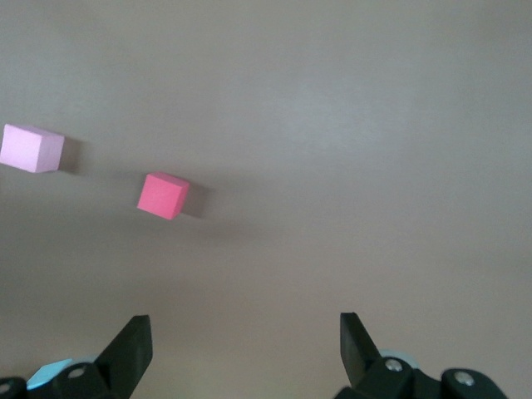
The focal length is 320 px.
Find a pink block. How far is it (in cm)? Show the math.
Position in the image: (32, 147)
Opposite edges: (29, 171), (37, 128)
Size in the image = sqrt((37 - 29)^2 + (171 - 128)^2) = 44 px
True size: about 7.6 cm
Distance = focal length * true size / size in the image = 320 * 7.6 / 44 = 55.3 cm
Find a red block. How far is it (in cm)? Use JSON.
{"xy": [163, 195], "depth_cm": 53.2}
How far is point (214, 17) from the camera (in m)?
0.53
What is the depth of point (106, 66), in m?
0.55
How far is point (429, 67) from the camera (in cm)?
53.9
